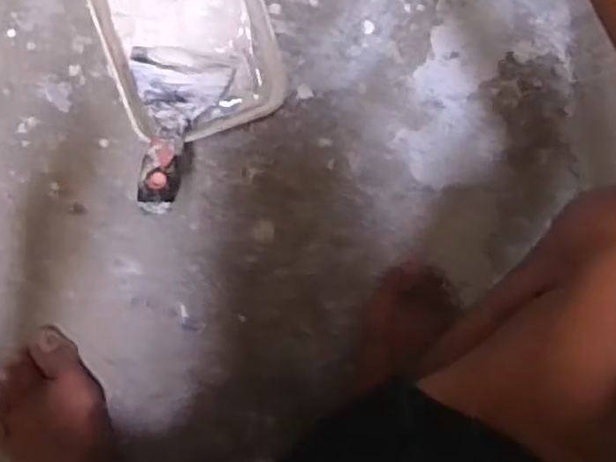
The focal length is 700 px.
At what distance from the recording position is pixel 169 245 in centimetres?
67.7

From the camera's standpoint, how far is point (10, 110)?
0.643 m

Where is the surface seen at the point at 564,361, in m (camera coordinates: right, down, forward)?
(0.136, 0.068, 0.375)

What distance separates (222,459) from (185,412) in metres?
0.056

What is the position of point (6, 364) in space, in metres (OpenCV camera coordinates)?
(-0.275, 0.120, 0.662)

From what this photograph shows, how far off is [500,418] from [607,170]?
0.322 metres

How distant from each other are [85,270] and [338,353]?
0.836 feet

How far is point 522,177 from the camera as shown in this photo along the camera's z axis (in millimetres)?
684

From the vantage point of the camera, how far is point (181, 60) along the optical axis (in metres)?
0.644

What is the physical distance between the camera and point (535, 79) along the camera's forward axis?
26.64 inches

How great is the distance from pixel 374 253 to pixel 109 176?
26.7 centimetres

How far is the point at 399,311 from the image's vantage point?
27.62 inches

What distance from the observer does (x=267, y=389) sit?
0.693m

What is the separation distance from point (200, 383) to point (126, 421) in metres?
0.074

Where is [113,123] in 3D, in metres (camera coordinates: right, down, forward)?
(-0.183, -0.102, 0.660)

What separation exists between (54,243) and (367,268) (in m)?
0.299

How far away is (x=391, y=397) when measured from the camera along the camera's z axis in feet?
1.567

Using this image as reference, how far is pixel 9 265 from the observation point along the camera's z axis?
0.663m
